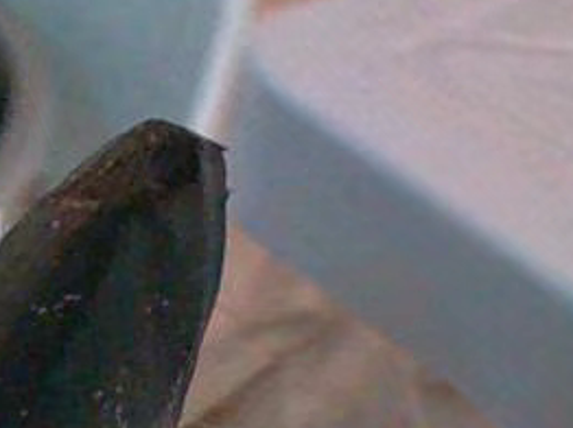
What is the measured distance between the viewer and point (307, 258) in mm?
188

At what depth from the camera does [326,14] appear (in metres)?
0.201

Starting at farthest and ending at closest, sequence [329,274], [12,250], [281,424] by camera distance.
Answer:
[281,424] > [329,274] > [12,250]

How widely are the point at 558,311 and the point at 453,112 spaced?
4.9cm

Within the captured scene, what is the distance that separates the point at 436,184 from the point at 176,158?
82 millimetres

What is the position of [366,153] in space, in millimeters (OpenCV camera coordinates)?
(15, -12, 171)

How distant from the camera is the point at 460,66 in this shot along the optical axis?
0.195 m

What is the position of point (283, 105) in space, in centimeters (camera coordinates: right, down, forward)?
(0.0, -2.2, 18.1)

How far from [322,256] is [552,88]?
2.56 inches

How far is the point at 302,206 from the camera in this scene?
0.184m

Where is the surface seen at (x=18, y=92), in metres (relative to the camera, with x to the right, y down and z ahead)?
(-0.110, -0.052, 0.397)

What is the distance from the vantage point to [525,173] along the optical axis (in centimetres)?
16.9

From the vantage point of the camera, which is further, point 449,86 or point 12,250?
point 449,86

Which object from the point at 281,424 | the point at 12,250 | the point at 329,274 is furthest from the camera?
the point at 281,424

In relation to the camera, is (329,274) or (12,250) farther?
(329,274)

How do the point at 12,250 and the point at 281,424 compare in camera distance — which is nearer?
the point at 12,250

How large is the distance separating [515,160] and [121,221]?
110 millimetres

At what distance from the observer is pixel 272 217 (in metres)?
0.191

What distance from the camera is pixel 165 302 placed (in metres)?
0.088

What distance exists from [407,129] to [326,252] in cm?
3.0

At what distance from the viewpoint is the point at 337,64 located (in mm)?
187

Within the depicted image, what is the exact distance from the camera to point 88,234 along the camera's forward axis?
78mm
